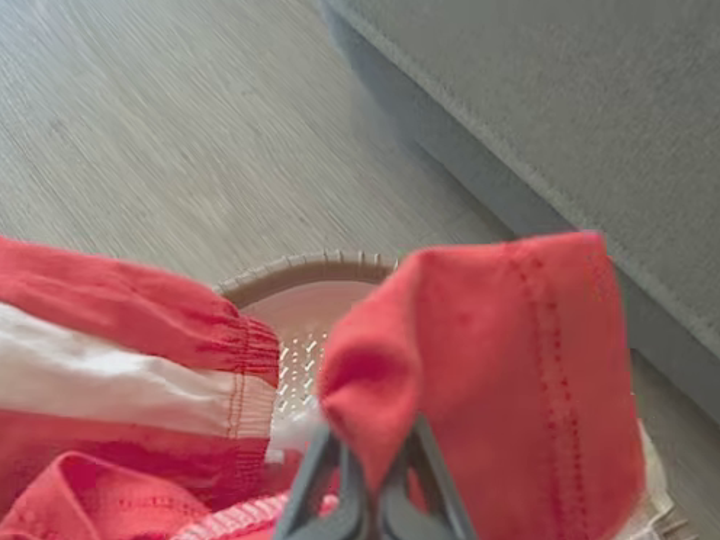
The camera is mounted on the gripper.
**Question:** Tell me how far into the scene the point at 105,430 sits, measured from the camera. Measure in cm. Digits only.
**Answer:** 22.8

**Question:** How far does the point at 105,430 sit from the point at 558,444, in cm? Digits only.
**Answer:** 16.5

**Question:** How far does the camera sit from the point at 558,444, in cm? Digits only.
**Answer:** 11.1

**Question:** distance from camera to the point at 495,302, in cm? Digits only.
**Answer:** 11.0

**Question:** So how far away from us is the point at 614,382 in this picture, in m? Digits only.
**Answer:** 0.114

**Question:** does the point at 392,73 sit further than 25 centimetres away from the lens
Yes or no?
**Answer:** Yes

